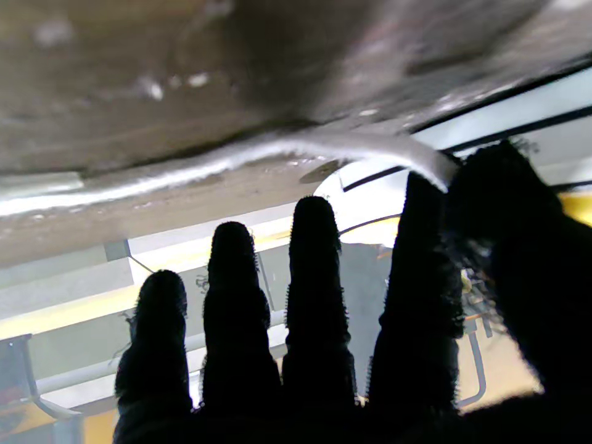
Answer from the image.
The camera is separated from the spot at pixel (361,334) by 48.6 centimetres.
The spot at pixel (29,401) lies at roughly 38.2 centimetres from the camera.
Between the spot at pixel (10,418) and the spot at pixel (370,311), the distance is 47.3 centimetres.
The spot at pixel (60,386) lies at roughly 39.3 centimetres from the camera.
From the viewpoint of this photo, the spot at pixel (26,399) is 38.2 centimetres away.
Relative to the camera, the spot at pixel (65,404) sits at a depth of 39.2 centimetres.
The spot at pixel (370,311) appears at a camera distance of 49.1 centimetres.
